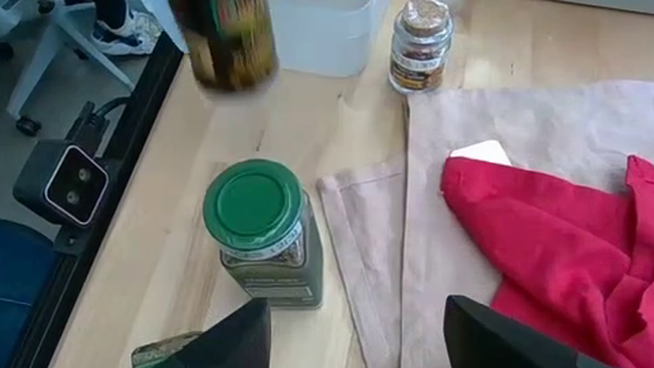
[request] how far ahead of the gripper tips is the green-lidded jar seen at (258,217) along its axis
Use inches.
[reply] 3.4 in ahead.
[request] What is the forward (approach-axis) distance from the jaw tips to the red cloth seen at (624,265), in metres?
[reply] 0.131 m forward.
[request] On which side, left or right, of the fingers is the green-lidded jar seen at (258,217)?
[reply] Looks like left.
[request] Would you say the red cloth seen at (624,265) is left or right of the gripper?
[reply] I'm going with right.
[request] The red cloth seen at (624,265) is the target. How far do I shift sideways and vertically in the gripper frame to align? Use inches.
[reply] You'd move 6.4 in right and 1.6 in down.
